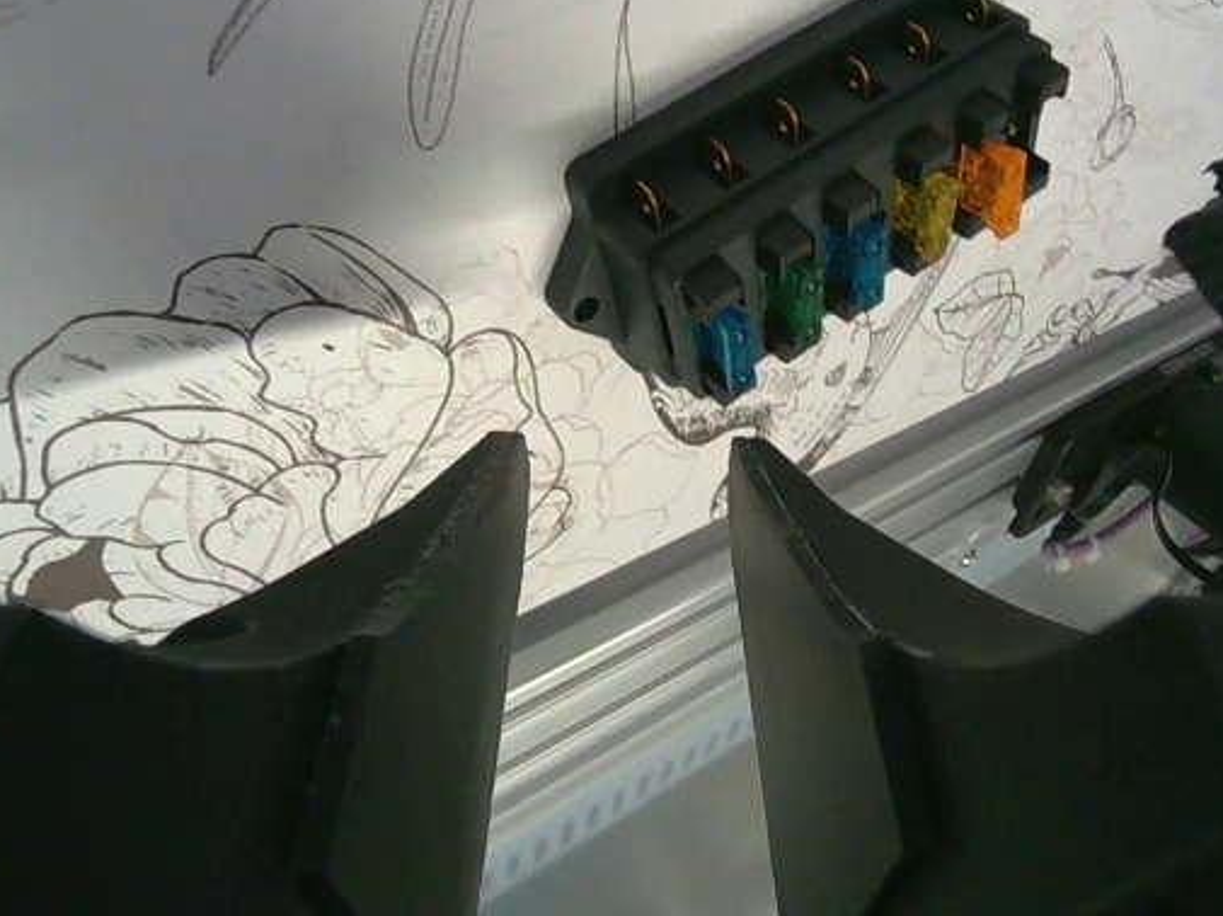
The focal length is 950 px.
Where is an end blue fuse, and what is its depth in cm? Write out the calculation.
Position in the image: (725, 340)
Endpoints: (700, 364), (759, 340)
Span in pixels = √((759 − 700)² + (364 − 340)²) = 64 px
Real span ≈ 1.1 cm
Depth = focal length × real span ÷ span in pixels = 950 × 1.1 ÷ 64 = 16.3 cm
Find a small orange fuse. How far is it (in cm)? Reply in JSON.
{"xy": [996, 165], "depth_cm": 17.1}
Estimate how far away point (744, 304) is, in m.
0.16
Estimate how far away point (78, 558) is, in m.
0.15
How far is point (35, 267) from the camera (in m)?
0.12
